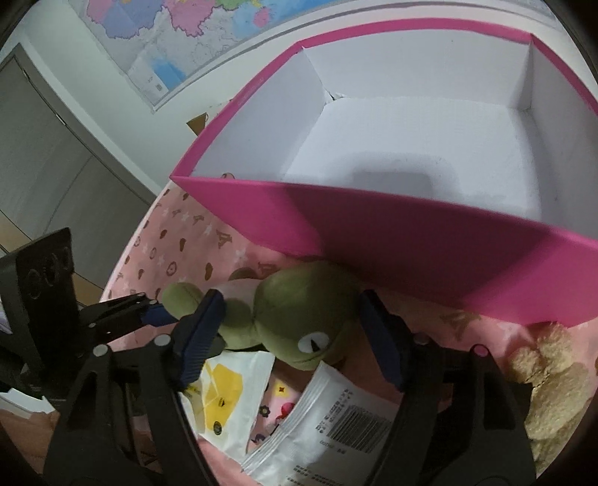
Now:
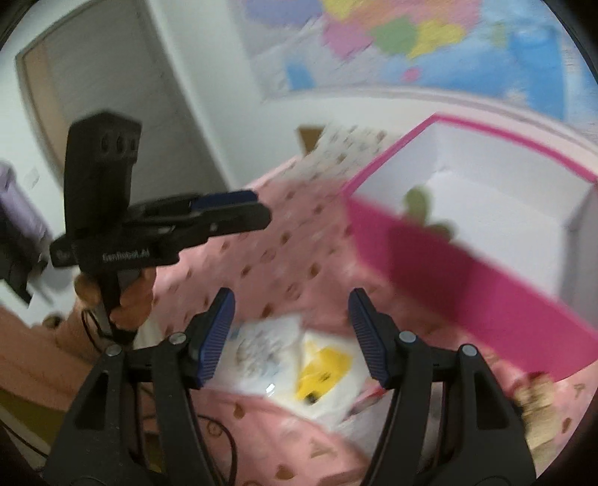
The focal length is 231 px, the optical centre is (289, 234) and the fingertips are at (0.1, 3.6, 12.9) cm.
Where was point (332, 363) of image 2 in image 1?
[225, 384]
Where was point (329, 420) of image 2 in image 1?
[238, 453]
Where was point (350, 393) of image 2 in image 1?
[251, 419]
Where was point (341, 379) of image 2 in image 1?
[238, 402]
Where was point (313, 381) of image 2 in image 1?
[214, 408]
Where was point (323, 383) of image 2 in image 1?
[222, 409]
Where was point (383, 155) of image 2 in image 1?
[222, 114]
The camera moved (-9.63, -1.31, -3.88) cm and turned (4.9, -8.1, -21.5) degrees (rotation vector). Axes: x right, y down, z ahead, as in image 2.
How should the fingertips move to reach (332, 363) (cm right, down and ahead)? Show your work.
Match in image 1: (225, 384)
Lens distortion: too large to triangulate
Depth ~ 16.5 cm
Right of the camera ~ 3.5 cm
Down from the camera ~ 10.5 cm
From the fingertips = (right, down, depth) - fingertips = (3.5, 10.5, 16.5) - (0.1, 3.6, 12.9) = (3.4, 6.9, 3.6) cm
Between the fingers? no
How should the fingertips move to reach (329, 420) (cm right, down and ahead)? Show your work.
Match in image 1: (238, 453)
Lens distortion: too large to triangulate
Depth ~ 12.5 cm
Right of the camera ~ 2.9 cm
Down from the camera ~ 13.5 cm
From the fingertips = (right, down, depth) - fingertips = (2.9, 13.5, 12.5) - (0.1, 3.6, 12.9) = (2.8, 9.9, -0.4) cm
Between the fingers? no
